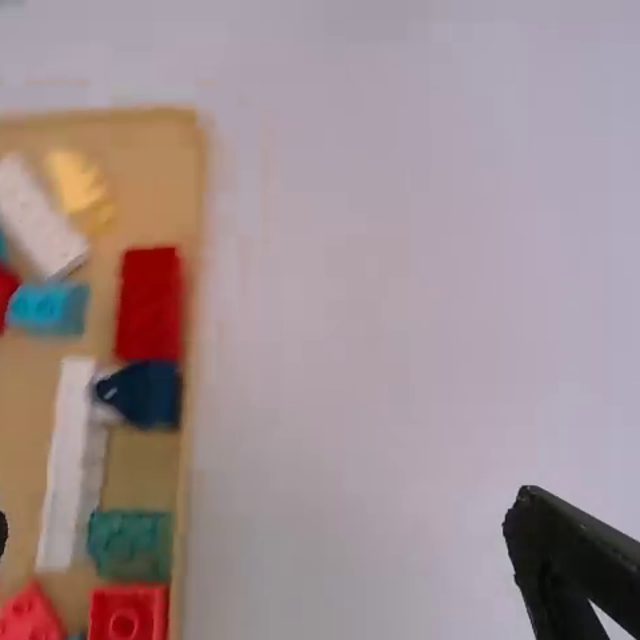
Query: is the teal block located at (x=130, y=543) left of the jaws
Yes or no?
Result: Yes
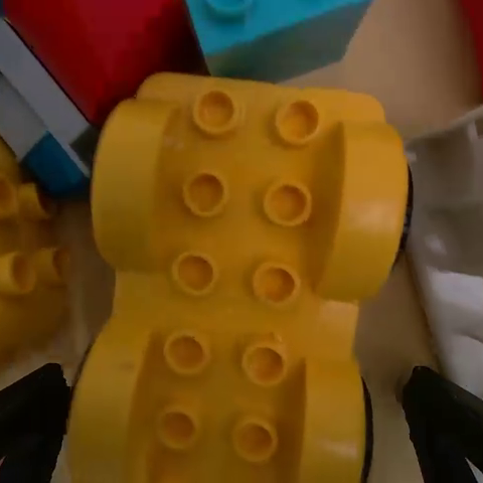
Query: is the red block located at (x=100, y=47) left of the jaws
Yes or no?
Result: Yes
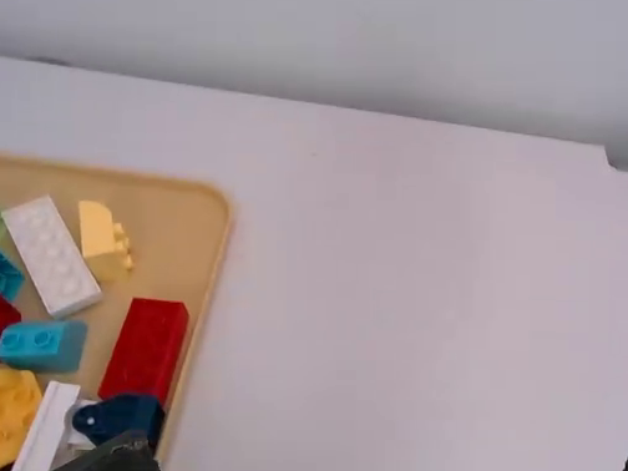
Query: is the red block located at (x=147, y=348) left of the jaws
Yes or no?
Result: Yes
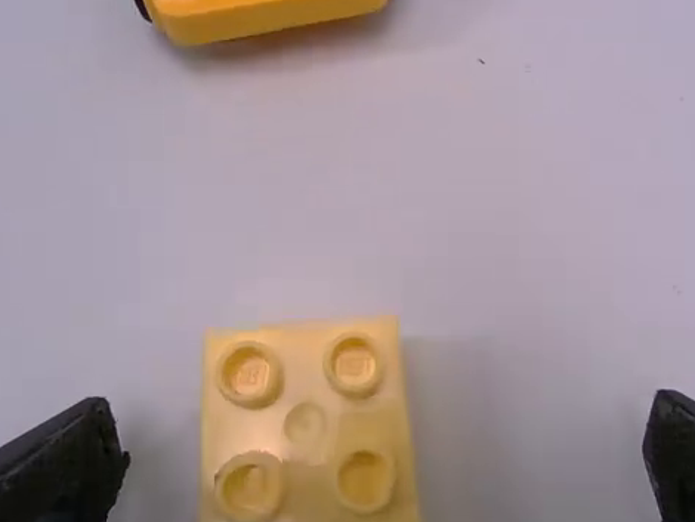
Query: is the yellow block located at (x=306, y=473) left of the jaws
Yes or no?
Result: Yes
